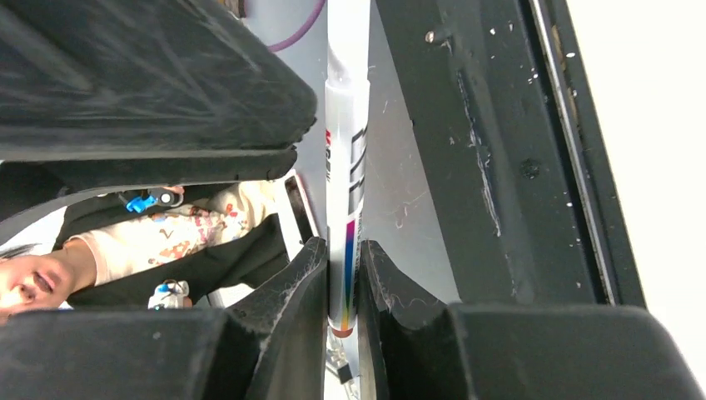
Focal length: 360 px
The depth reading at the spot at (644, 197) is 19.9 centimetres.
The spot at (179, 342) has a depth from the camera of 3.0 centimetres.
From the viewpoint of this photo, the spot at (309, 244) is 12.8 centimetres away.
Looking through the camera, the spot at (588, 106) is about 21.1 centimetres away.
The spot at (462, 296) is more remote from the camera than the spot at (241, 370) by 31.6 centimetres.
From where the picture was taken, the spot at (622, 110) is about 19.7 centimetres away.
